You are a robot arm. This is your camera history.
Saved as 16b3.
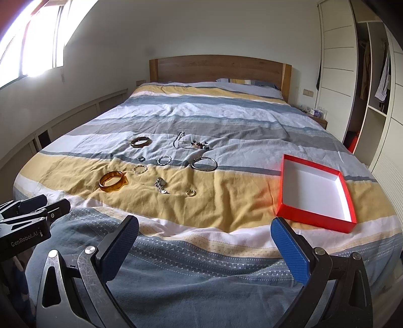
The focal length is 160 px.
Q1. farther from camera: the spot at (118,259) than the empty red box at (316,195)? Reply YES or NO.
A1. NO

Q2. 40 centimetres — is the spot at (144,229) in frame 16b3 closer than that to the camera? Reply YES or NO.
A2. YES

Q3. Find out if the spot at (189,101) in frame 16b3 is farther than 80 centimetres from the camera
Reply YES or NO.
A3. YES

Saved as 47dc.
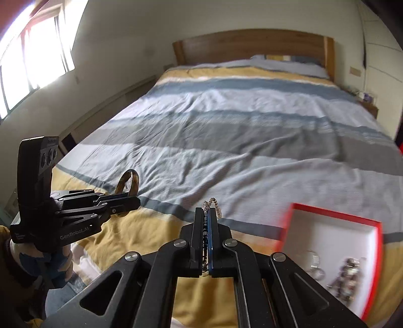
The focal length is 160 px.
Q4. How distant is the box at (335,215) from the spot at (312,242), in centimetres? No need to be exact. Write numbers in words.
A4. six centimetres

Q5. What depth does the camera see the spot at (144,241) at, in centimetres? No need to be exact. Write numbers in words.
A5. twenty-six centimetres

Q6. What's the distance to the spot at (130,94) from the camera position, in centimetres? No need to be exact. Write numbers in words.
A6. one hundred sixty centimetres

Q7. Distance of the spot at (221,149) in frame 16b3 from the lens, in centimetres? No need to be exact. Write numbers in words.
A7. fifty centimetres

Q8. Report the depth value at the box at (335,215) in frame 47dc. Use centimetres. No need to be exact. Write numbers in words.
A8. eighteen centimetres

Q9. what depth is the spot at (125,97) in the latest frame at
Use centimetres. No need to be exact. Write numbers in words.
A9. one hundred fifty-four centimetres

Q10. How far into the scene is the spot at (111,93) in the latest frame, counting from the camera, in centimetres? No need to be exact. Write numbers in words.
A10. one hundred thirty-four centimetres

